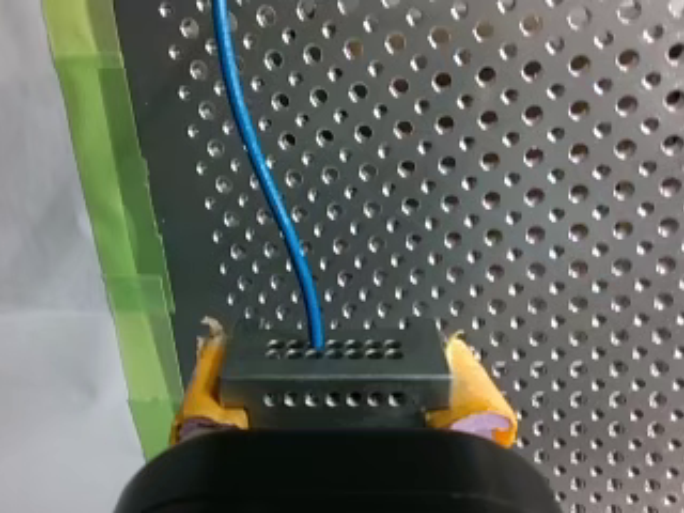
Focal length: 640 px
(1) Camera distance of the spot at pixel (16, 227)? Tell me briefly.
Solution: About 395 millimeters from the camera.
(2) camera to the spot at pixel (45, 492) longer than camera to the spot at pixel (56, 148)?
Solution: yes
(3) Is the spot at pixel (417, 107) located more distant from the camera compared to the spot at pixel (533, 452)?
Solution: no
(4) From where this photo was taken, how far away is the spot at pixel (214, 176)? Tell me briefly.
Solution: 348 millimeters, roughly.
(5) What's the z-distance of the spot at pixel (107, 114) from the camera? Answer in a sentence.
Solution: It's roughly 346 millimeters from the lens.
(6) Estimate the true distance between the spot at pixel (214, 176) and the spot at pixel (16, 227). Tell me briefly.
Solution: Roughly 143 millimeters in a straight line.
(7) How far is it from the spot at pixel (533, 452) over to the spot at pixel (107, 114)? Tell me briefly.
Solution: Straight line: 307 millimeters.
